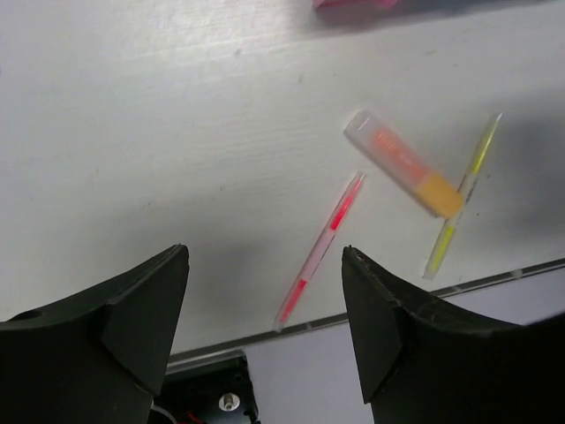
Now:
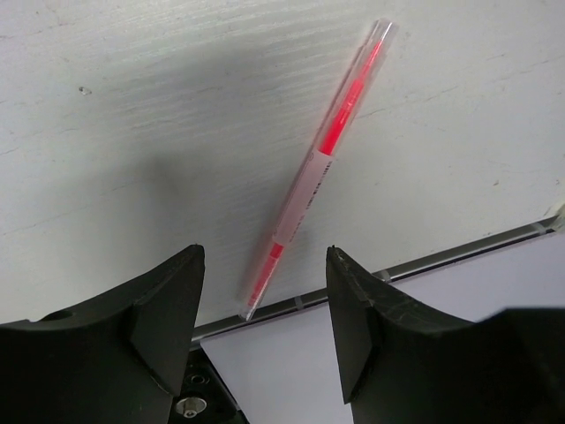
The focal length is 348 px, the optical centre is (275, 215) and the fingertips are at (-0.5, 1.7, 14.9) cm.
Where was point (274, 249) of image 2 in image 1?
[300, 283]
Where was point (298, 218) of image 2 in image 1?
[316, 264]
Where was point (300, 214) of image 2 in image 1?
[317, 262]
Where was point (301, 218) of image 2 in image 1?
[317, 265]
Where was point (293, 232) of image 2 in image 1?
[312, 273]
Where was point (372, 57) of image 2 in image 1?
[357, 186]
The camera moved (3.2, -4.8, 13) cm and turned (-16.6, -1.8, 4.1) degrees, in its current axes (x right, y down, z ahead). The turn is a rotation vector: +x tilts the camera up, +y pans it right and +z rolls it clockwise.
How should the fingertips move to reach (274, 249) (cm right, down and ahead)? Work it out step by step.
Match in image 1: (300, 283)
Lens distortion: small
With the camera's turn undone = (300, 283) rotated by (16.6, 1.8, -4.1) degrees = (312, 179)
Disparity in y = 179 - 249 = -70 px
Pixels from centre = 179 - 215 = -36 px
Depth = (focal length × move down - pixels from centre × move ahead) / disparity = (348 × (-4.8) - (-36) × 13) / (-70) = (-1670.4 - (-468)) / (-70) = -1202.4 / (-70) = 17.2 cm
Right of the camera = (x - centre x) × depth / focal length = (274 - 275) × 17.2 / 348 = 0.0 cm
Down from the camera = (y - centre y) × depth / focal length = (249 - 215) × 17.2 / 348 = 1.7 cm
Offset = (right, down, depth) - fingertips = (0.0, 1.7, 17.2) - (-0.5, 1.7, 14.9) = (0.5, 0.0, 2.3) cm
Between the fingers? maybe
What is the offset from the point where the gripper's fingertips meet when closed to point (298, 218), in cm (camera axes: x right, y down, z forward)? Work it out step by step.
Match in image 1: (316, 264)
Lens distortion: small
With the camera's turn undone = (316, 264) rotated by (16.6, 1.8, -4.1) degrees = (327, 159)
Disparity in y = 159 - 218 = -59 px
Pixels from centre = 159 - 215 = -56 px
Depth = (focal length × move down - pixels from centre × move ahead) / disparity = (348 × (-4.8) - (-56) × 13) / (-59) = (-1670.4 - (-728)) / (-59) = -942.4 / (-59) = 16.0 cm
Right of the camera = (x - centre x) × depth / focal length = (298 - 275) × 16.0 / 348 = 1.1 cm
Down from the camera = (y - centre y) × depth / focal length = (218 - 215) × 16.0 / 348 = 0.1 cm
Offset = (right, down, depth) - fingertips = (1.1, 0.1, 16.0) - (-0.5, 1.7, 14.9) = (1.6, -1.6, 1.1) cm
Between the fingers? no
